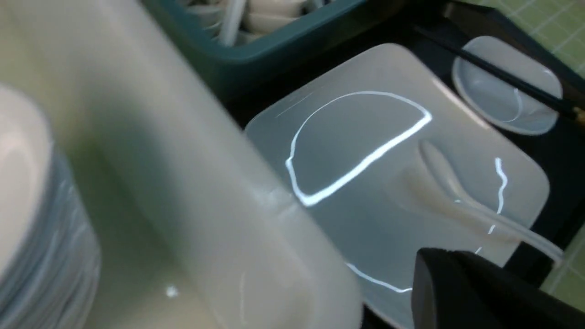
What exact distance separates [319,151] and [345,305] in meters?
0.220

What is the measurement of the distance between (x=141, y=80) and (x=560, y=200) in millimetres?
406

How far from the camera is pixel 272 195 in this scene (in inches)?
7.73

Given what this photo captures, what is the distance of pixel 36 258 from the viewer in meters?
0.162

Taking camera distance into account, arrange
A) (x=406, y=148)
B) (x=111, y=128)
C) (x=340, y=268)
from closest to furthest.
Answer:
(x=340, y=268) → (x=111, y=128) → (x=406, y=148)

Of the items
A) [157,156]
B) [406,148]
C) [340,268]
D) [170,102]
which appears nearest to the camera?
[340,268]

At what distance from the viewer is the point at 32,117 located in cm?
17.1

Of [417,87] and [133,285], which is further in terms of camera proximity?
[417,87]

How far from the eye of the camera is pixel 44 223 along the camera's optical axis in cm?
16.0

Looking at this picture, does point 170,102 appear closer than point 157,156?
Yes

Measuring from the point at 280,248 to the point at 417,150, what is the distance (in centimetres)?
26.3

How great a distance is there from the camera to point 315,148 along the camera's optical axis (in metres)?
0.385

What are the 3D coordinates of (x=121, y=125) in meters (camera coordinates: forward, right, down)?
(0.290, -0.121, -0.031)

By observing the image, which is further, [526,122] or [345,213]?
[526,122]

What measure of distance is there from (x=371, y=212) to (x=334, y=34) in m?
0.187

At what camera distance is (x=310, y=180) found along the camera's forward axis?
0.369 m

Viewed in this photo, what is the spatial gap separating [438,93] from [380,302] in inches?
9.40

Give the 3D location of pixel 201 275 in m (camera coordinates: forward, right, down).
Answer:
(0.289, -0.065, 0.074)

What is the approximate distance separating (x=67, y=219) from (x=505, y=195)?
1.233ft

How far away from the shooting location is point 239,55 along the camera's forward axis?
1.014 feet

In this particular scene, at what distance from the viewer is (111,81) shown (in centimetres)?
27.0

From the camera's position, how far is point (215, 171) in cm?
20.9

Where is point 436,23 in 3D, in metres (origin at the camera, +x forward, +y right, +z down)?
(0.529, 0.181, -0.186)
